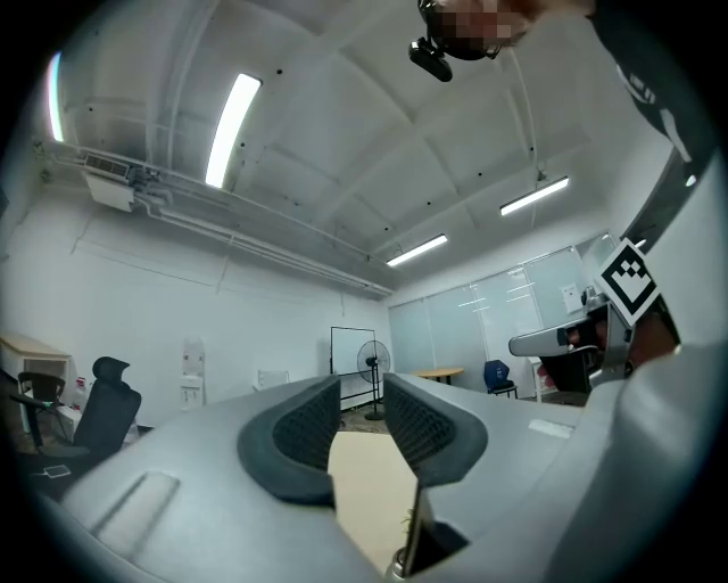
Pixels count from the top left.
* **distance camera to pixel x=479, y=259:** 3.16 meters
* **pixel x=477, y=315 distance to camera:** 2.95 meters
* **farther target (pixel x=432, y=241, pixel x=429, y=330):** pixel x=429, y=330
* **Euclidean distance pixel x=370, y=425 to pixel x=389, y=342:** 2.16 meters
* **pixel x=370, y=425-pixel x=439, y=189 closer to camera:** pixel x=370, y=425
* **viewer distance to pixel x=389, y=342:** 4.21 meters
